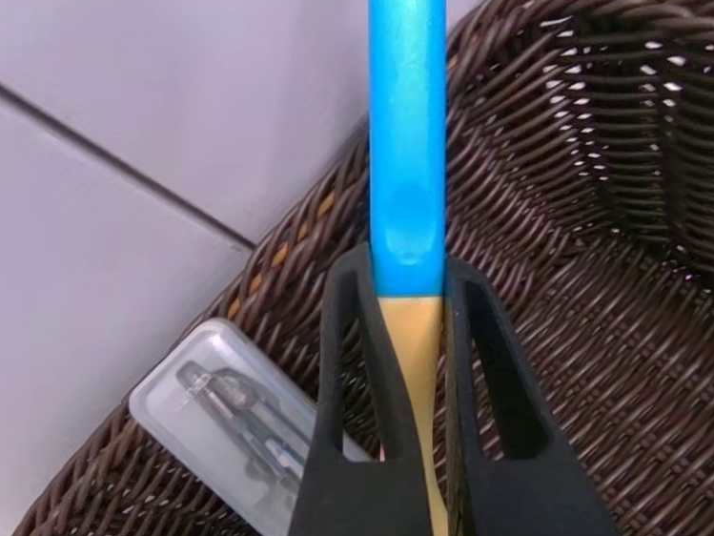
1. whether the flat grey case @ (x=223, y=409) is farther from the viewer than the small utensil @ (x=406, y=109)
yes
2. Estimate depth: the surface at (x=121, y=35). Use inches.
about 5.3 in
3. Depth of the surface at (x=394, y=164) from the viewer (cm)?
about 12.1 cm
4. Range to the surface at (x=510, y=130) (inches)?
about 7.9 in
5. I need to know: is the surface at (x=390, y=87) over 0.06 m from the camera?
yes
